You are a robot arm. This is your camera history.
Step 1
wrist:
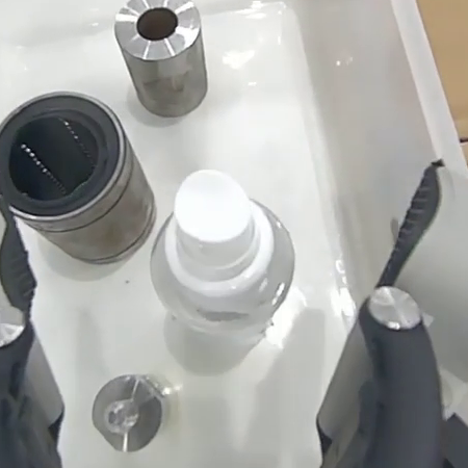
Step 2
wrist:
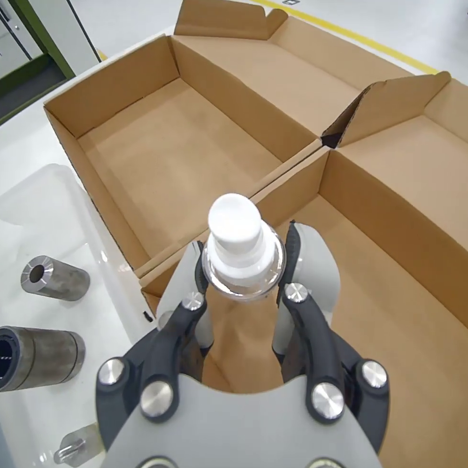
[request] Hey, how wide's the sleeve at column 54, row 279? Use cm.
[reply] 3.8 cm
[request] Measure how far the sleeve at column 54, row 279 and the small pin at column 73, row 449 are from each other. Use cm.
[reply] 14.6 cm
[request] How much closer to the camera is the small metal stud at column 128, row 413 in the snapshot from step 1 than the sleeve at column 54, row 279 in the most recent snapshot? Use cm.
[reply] 5.3 cm
